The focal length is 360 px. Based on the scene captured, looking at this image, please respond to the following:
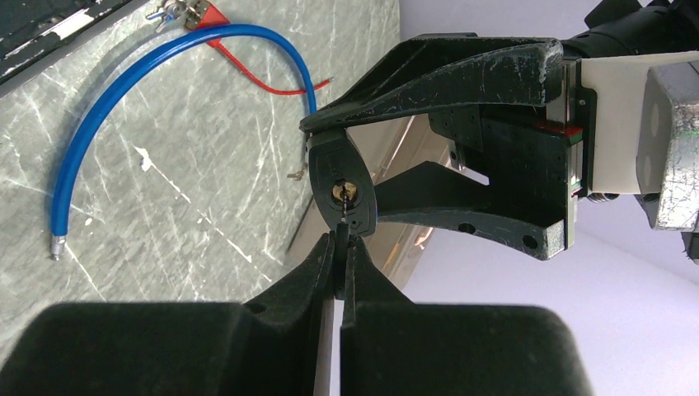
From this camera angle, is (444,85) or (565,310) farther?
(565,310)

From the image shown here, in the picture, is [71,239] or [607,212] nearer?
[71,239]

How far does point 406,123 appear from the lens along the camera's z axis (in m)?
0.645

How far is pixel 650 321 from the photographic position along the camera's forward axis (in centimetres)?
76.3

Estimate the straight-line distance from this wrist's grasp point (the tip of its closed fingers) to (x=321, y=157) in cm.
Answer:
4.3

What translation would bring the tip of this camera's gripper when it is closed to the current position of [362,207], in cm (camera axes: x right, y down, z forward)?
(0.9, -1.3, 3.4)

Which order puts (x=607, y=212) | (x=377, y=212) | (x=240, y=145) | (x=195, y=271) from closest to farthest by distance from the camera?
1. (x=377, y=212)
2. (x=240, y=145)
3. (x=195, y=271)
4. (x=607, y=212)

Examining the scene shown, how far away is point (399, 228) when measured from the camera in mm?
646

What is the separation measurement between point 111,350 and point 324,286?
0.062 meters

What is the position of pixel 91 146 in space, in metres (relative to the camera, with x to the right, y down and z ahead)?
(-0.249, -0.047, 0.333)

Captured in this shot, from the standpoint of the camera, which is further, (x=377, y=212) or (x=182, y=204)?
(x=182, y=204)

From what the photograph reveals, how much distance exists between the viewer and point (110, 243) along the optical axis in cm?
39.6

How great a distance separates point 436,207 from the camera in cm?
19.5

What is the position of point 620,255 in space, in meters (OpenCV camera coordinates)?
(0.629, 0.140, 0.842)

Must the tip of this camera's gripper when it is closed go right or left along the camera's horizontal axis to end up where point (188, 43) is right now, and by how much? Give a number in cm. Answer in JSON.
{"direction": "left", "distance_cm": 15.3}

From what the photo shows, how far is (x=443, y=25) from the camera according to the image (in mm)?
668

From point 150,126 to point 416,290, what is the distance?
0.674 meters

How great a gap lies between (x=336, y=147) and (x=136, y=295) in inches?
16.92

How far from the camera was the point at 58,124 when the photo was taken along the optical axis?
304 millimetres

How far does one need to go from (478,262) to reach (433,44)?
0.783 meters

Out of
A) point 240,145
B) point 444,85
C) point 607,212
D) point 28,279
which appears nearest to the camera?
point 444,85

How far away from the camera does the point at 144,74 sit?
0.320 meters

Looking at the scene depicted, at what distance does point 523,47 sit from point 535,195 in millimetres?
74

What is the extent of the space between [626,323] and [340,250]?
912 mm

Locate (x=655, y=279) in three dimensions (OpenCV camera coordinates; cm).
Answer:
(68.1, 18.8, 80.4)

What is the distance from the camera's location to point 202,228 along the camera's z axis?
0.503 m

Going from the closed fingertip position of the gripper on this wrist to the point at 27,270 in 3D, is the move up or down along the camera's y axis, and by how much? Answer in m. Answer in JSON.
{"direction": "down", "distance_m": 0.052}
